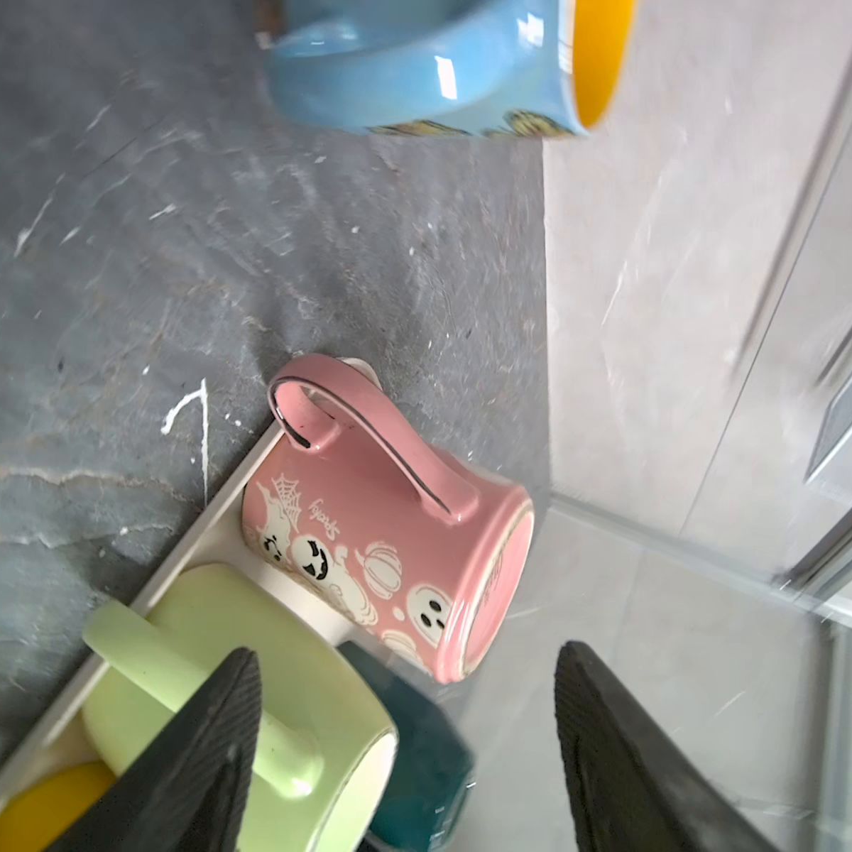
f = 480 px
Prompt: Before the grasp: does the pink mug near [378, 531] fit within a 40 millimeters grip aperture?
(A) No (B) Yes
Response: A

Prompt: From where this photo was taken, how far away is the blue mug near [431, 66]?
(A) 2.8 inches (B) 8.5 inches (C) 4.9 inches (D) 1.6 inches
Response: C

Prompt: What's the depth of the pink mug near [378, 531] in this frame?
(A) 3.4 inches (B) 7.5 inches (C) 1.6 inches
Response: B

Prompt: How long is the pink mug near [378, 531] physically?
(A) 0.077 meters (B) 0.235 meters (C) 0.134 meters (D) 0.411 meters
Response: C

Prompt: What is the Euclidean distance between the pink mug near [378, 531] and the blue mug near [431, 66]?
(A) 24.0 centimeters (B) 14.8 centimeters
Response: B

